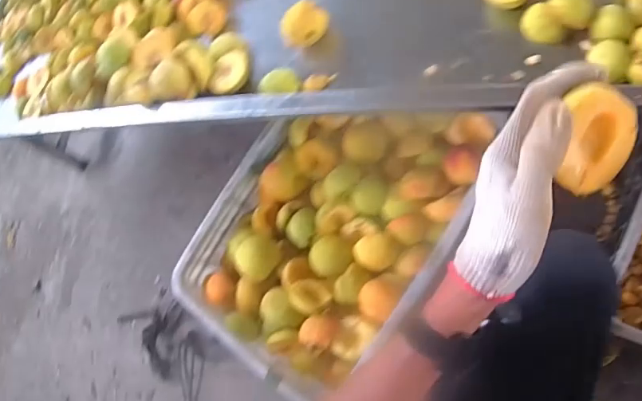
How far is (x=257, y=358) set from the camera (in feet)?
2.448

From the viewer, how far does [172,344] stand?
111.4 cm

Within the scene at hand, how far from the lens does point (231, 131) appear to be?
1204 mm

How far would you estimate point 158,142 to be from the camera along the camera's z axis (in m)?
1.281

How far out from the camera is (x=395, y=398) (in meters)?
0.339

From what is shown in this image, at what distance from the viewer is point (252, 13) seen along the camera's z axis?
788mm

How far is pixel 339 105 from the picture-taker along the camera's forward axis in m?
0.653

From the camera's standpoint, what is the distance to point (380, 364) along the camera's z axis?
0.348m

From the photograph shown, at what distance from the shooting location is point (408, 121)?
78.1cm
